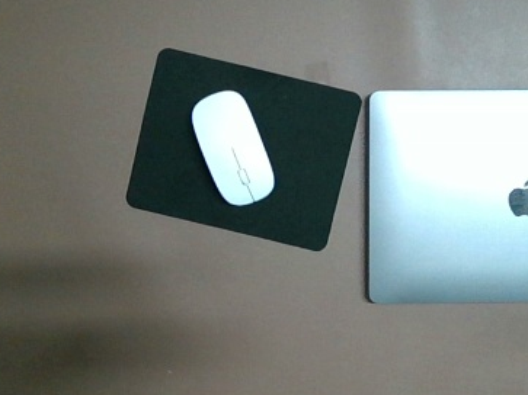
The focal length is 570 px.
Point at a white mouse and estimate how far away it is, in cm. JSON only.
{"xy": [224, 122], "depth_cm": 53.5}
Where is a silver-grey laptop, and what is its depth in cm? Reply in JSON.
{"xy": [511, 195], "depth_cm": 55.3}
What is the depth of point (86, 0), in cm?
54.9
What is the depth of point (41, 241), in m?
0.567
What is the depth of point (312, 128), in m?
0.556
